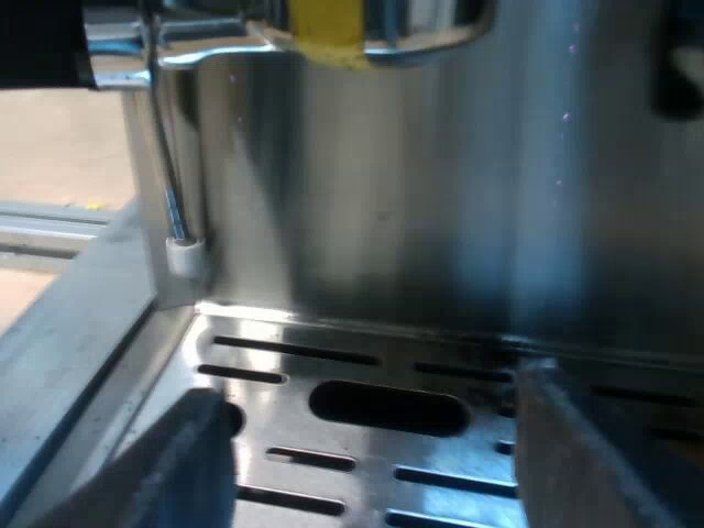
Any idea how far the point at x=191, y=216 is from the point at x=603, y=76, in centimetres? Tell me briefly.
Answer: The point at x=191, y=216 and the point at x=603, y=76 are 15.3 cm apart.
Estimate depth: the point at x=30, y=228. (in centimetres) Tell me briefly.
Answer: The distance between the lens and the point at x=30, y=228 is 40.0 cm.
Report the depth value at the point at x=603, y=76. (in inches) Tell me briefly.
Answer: The range from the camera to the point at x=603, y=76 is 8.0 in.
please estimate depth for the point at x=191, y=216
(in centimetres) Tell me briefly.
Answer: Relative to the camera, the point at x=191, y=216 sits at a depth of 25.9 cm.
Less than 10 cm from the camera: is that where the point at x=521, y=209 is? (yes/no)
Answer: No
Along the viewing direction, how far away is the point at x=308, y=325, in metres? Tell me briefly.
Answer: The estimated depth of the point at x=308, y=325 from the camera is 0.273 m.
